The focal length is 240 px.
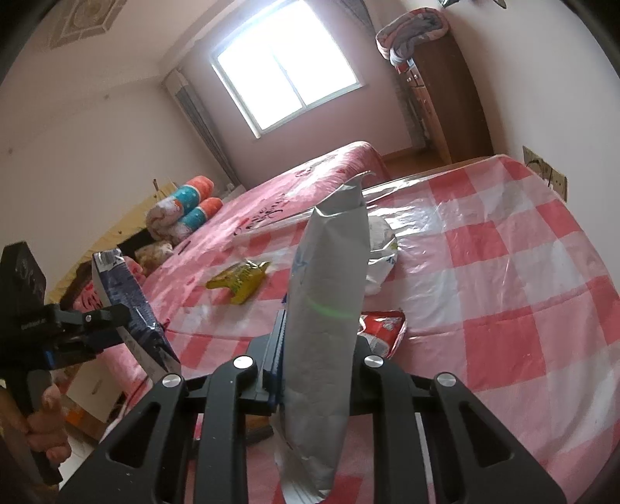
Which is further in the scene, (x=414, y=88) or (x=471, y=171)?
(x=414, y=88)

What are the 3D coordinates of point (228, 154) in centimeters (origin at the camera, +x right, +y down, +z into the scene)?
(-113.2, -137.3, 284.6)

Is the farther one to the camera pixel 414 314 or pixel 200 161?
pixel 200 161

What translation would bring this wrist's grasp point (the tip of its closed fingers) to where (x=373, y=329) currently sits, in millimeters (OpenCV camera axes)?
(40, 13, 26)

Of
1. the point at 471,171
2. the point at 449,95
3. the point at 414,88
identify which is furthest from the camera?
the point at 414,88

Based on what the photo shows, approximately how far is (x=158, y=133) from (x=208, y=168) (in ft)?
2.907

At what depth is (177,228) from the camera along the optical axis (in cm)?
180.7

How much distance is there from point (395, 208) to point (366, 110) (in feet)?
7.595

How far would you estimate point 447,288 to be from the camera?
0.565 ft

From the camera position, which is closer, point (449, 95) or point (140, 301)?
point (140, 301)

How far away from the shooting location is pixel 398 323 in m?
0.160

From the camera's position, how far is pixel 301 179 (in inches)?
47.87

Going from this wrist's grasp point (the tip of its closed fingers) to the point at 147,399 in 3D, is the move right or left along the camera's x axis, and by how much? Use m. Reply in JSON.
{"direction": "left", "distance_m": 0.054}

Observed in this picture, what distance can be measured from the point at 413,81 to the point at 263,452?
6.237ft

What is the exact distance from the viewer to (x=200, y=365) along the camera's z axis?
0.249 meters

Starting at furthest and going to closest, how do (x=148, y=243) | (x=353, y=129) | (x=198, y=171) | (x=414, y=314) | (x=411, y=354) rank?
1. (x=198, y=171)
2. (x=353, y=129)
3. (x=148, y=243)
4. (x=414, y=314)
5. (x=411, y=354)

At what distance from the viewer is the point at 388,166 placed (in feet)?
7.040

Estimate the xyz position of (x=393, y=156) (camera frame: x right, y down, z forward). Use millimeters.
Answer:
(852, -1063, 2264)

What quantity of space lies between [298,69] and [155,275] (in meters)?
2.453

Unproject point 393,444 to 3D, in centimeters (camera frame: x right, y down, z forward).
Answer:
(2.0, 4.6, 4.2)

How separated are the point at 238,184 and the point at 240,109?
991 millimetres

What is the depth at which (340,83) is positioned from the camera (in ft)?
6.637

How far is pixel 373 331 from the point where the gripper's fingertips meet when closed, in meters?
0.049

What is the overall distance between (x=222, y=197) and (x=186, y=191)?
2.308ft

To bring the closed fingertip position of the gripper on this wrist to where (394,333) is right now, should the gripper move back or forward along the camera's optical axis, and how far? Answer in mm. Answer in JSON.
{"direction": "forward", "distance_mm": 23}

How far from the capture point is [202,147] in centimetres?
273.3

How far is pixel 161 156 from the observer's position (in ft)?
7.459
